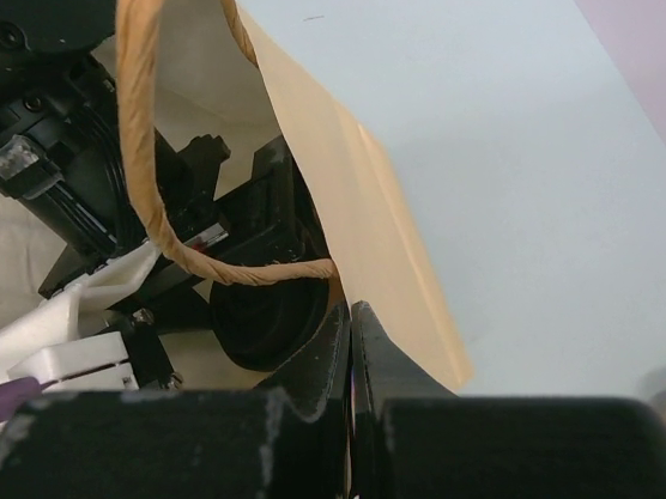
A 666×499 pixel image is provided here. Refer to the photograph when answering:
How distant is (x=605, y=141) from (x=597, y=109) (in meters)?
0.047

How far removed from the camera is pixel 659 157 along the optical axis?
574mm

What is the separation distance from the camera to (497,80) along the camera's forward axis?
1.840 feet

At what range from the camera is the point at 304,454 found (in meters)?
0.047

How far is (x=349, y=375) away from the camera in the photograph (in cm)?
9.2

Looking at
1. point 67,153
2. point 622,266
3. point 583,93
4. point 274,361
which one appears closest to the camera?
point 67,153

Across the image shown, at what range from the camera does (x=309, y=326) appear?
261 mm

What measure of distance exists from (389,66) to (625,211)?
325 mm

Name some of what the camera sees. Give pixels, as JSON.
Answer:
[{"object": "twisted handle", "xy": [145, 148]}]

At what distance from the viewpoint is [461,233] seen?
0.480 meters

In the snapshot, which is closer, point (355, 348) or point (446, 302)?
point (355, 348)

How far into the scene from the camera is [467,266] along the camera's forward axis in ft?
1.538

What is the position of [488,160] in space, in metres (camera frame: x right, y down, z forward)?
(0.174, -0.099, 0.517)

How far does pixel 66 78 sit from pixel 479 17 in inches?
22.23

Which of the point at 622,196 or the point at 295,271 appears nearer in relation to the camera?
the point at 295,271

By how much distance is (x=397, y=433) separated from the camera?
0.109ft

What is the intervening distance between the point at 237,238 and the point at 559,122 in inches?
20.45

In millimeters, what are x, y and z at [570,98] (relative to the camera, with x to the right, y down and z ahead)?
(299, -190, 575)
